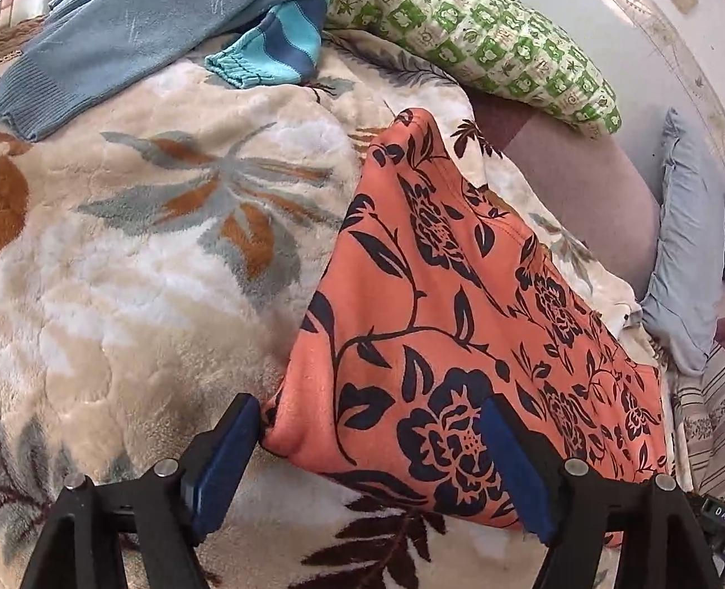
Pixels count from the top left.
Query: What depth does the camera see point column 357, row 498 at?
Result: 12.8 centimetres
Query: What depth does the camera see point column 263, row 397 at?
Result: 12.0 centimetres
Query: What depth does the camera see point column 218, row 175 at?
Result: 17.9 centimetres
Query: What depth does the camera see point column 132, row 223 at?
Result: 13.2 centimetres
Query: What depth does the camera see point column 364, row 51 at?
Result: 36.9 centimetres
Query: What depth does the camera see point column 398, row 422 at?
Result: 12.0 centimetres
